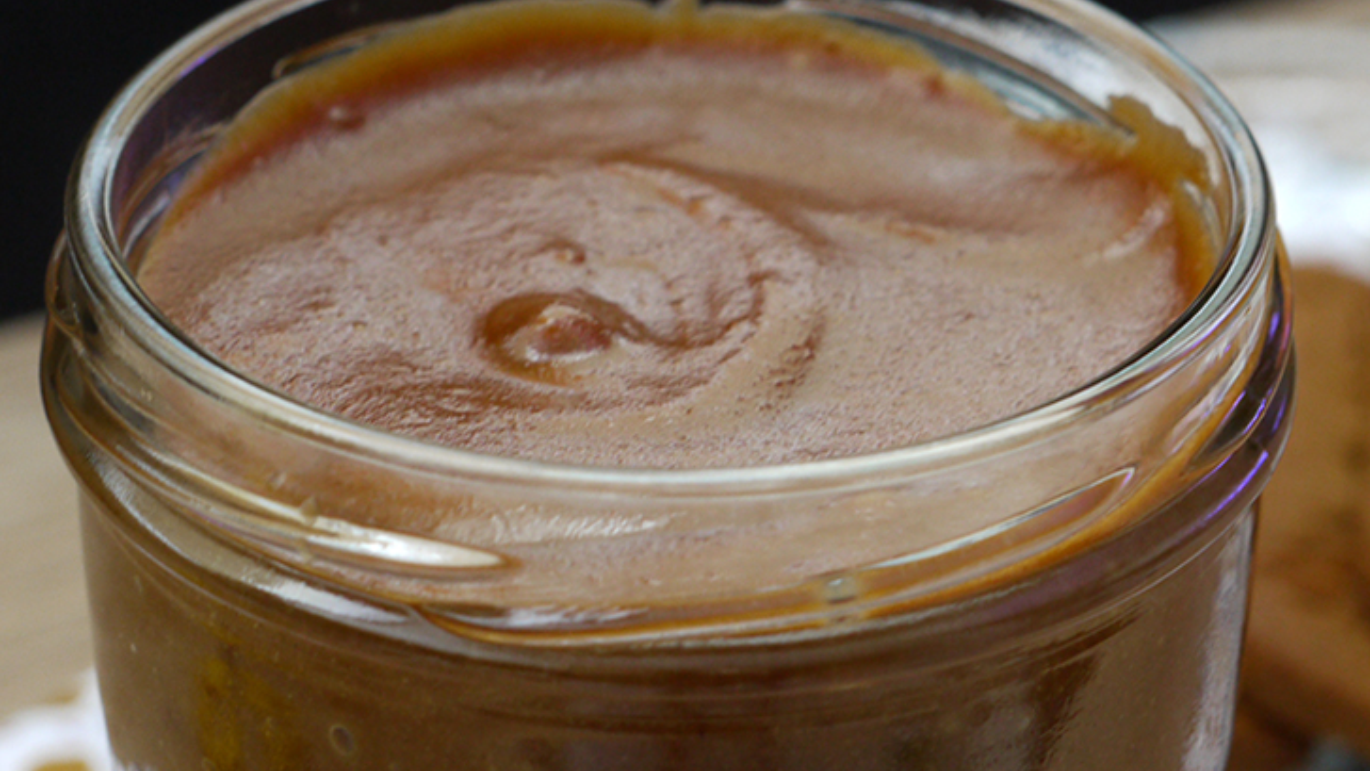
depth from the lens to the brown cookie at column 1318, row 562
It's roughly 0.349m from the lens.
